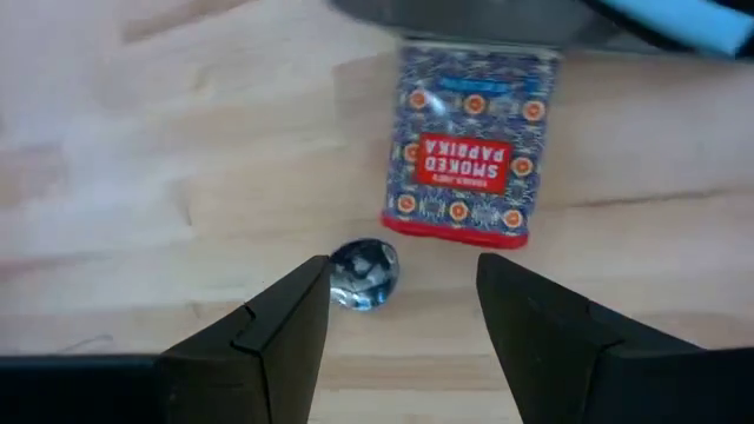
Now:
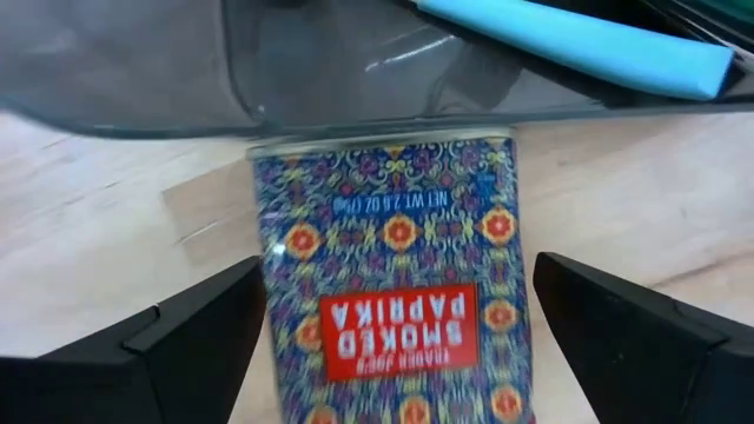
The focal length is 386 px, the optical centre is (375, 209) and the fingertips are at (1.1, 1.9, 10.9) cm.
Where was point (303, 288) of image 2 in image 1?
[413, 126]
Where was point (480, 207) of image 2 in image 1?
[525, 97]
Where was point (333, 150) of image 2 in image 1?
[448, 48]
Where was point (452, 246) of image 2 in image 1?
[503, 118]
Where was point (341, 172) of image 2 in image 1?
[450, 62]
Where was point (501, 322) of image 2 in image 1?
[522, 170]
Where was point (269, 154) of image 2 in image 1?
[411, 46]
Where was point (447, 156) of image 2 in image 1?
[512, 62]
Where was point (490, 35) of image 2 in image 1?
out of view
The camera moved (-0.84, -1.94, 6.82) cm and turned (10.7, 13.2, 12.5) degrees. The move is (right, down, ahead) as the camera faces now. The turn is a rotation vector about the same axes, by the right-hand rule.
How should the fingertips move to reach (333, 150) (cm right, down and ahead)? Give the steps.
In image 1: (448, 48)
Lens distortion: small, but the shift is too small to rely on once the turn is undone
Depth ~ 9.6 cm
Right of the camera = (x - centre x) * depth / focal length = (333 - 375) * 9.6 / 386 = -1.0 cm
Down from the camera = (y - centre y) * depth / focal length = (150 - 209) * 9.6 / 386 = -1.5 cm
From the fingertips = (right, down, depth) - fingertips = (-1.0, -1.5, 9.6) - (1.1, 1.9, 10.9) = (-2.1, -3.4, -1.3) cm
If I closed now, would that point be between the fingertips? no
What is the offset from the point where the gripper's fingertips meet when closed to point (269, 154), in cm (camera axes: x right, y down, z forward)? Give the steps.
In image 1: (411, 46)
Lens distortion: small, but the shift is too small to rely on once the turn is undone
Depth ~ 9.6 cm
Right of the camera = (x - centre x) * depth / focal length = (269 - 375) * 9.6 / 386 = -2.6 cm
Down from the camera = (y - centre y) * depth / focal length = (154 - 209) * 9.6 / 386 = -1.4 cm
From the fingertips = (right, down, depth) - fingertips = (-2.6, -1.4, 9.6) - (1.1, 1.9, 10.9) = (-3.7, -3.3, -1.3) cm
If I closed now, would that point be between the fingertips? no
